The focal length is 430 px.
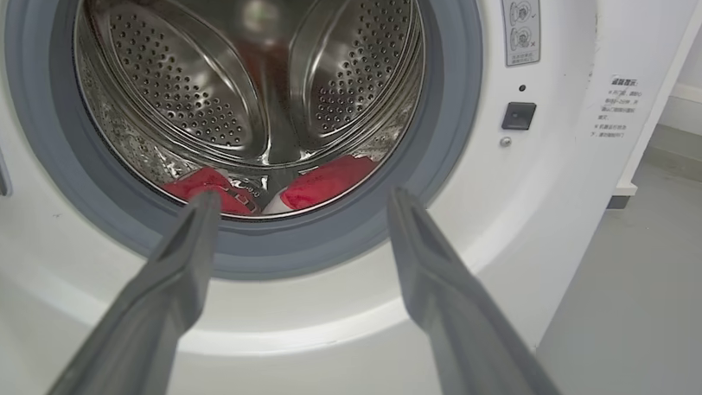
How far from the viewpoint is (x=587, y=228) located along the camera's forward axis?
39.3 centimetres

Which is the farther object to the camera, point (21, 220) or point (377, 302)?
point (377, 302)

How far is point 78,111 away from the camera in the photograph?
12.80 inches

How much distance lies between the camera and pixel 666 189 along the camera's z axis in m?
1.339

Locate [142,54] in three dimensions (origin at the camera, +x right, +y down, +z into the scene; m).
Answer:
(-0.317, -0.218, 0.610)

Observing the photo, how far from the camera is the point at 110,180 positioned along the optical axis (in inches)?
13.88

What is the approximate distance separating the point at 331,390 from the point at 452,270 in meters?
0.441

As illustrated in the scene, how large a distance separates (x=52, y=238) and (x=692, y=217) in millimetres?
1475

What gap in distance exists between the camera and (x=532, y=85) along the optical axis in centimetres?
33.3

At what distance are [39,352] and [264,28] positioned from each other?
514 mm

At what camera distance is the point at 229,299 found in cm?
40.7

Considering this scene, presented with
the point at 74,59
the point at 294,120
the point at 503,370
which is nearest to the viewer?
the point at 503,370

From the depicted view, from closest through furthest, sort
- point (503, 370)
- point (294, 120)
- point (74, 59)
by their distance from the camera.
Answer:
1. point (503, 370)
2. point (74, 59)
3. point (294, 120)

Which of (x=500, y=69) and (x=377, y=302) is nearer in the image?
(x=500, y=69)

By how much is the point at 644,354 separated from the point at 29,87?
0.964 meters

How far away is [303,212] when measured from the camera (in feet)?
1.517

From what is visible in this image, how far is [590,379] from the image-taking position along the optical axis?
731 mm

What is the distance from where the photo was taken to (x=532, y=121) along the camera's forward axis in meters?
0.350

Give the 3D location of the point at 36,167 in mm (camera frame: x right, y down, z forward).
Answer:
(-244, -23, 307)

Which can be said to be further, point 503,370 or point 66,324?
point 66,324

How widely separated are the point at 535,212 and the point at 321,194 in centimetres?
22.4

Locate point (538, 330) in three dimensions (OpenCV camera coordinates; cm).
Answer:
(19.4, 13.9, 46.6)
